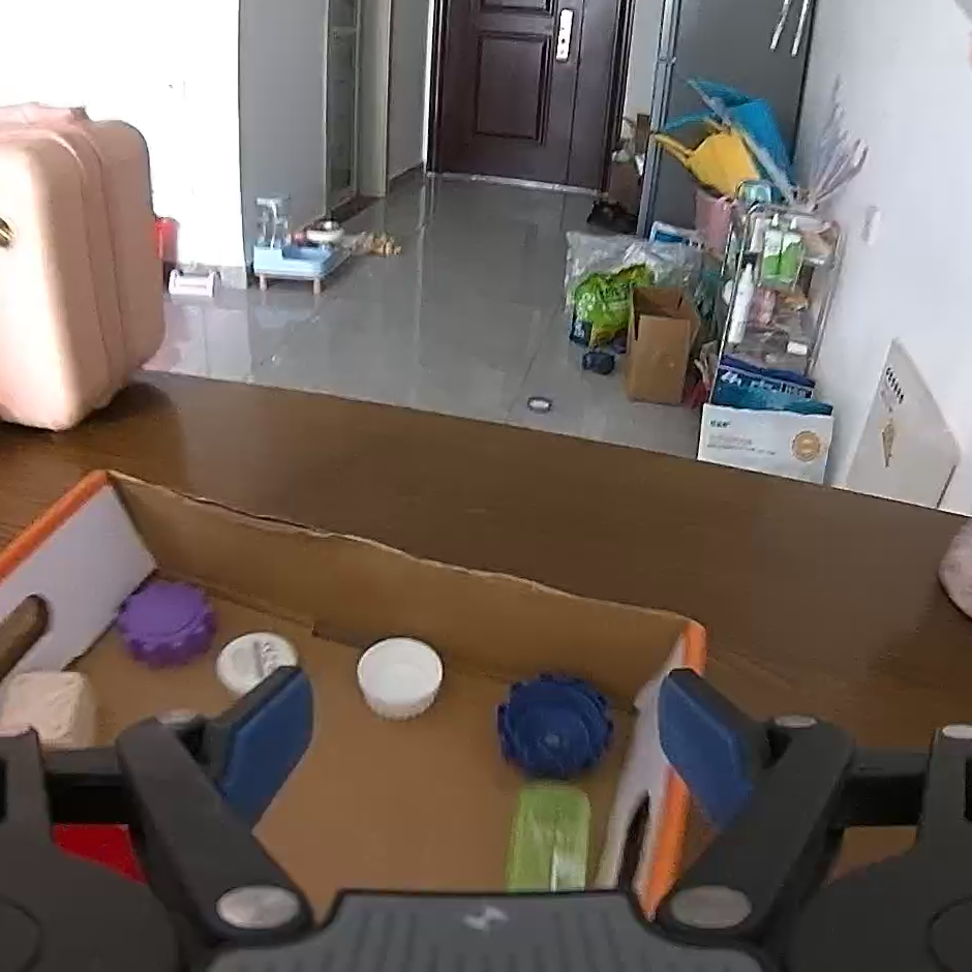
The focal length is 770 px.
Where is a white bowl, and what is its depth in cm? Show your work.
Pixel: (402, 670)
Endpoints: (357, 678), (442, 678)
Size in pixels = 442 - 357 = 85 px
True size ≈ 4.0 cm
Depth = focal length · true size / size in pixels = 770 · 4.0 / 85 = 36.2 cm
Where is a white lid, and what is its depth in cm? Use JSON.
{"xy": [247, 657], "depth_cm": 36.2}
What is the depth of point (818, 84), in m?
2.069
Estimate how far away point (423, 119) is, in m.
4.182
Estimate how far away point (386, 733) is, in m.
0.344
